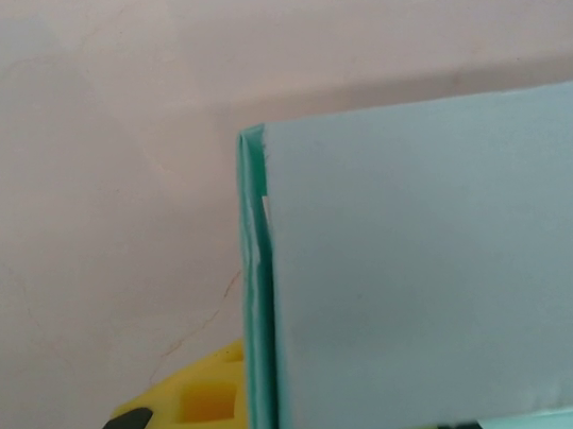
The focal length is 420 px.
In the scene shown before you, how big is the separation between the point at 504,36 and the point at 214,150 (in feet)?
0.458

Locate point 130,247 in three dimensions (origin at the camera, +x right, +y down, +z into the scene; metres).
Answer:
(-0.059, 0.013, 0.158)

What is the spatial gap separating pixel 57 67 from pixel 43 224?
0.082 meters

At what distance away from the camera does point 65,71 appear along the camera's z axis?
195 millimetres

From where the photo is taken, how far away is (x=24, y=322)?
14.9 centimetres

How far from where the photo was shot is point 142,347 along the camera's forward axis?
0.471 ft

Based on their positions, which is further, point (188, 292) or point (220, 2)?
point (220, 2)

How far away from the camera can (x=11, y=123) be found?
18.5 cm

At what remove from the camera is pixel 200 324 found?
0.145m

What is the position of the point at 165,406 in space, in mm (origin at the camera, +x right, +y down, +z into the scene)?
(-19, 30, 65)

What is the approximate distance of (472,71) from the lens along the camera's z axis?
17.9cm

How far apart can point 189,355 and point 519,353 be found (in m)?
0.107

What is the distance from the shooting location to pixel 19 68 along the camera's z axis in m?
0.198

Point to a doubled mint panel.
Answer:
(443, 271)

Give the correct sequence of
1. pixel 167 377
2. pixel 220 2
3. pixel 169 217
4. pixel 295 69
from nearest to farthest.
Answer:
1. pixel 167 377
2. pixel 169 217
3. pixel 295 69
4. pixel 220 2

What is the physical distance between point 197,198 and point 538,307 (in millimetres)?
124

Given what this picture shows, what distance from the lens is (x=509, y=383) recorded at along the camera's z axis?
6.1 centimetres

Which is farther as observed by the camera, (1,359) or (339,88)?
(339,88)
